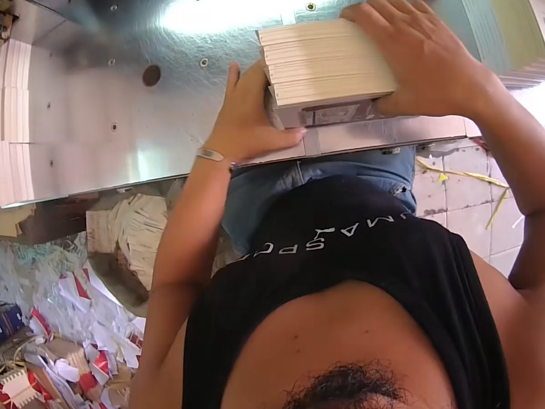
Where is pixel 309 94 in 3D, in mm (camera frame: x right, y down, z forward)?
(36, -106, 256)

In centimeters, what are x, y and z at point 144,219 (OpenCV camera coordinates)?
(-36.3, 4.9, 74.0)

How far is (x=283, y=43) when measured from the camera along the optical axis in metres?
0.251

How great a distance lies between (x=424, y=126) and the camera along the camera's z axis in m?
0.387

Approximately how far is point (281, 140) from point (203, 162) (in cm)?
11.1

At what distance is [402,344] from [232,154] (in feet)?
0.985

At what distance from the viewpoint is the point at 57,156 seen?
19.59 inches

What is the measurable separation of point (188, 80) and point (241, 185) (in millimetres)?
234

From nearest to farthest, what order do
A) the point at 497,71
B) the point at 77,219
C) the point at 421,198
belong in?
1. the point at 497,71
2. the point at 77,219
3. the point at 421,198

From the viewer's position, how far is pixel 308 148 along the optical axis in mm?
412

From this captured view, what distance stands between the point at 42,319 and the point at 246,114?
210.7 cm

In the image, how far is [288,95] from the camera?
258 millimetres

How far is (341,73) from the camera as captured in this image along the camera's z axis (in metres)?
0.245

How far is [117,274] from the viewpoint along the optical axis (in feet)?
2.584

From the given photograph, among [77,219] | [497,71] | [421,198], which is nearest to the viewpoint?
[497,71]

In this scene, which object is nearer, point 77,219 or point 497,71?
point 497,71

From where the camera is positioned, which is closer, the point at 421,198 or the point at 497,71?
the point at 497,71

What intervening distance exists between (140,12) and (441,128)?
582 millimetres

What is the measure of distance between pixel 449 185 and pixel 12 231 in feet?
5.574

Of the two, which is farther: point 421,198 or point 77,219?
point 421,198

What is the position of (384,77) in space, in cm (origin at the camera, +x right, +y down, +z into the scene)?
(11.2, -12.2, 23.9)

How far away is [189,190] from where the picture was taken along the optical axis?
37.3 cm

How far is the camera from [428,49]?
0.196m
